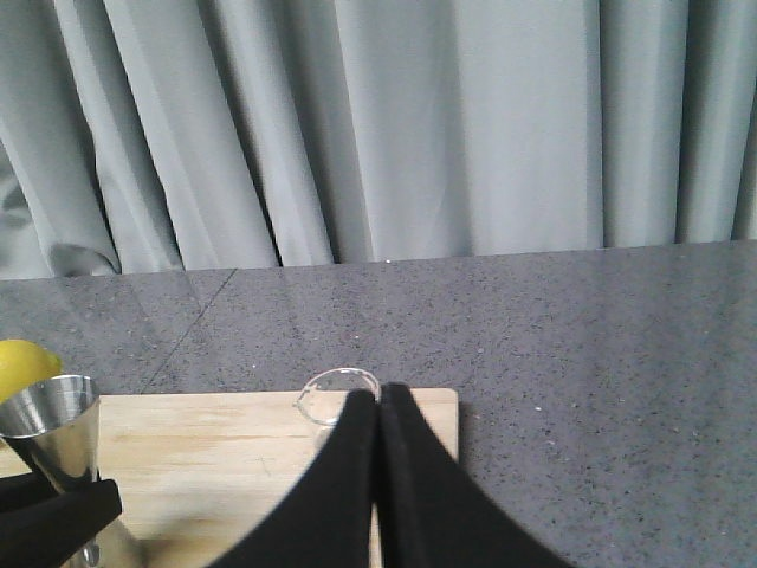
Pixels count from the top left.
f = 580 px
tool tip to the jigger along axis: 14.8 cm
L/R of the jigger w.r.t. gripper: left
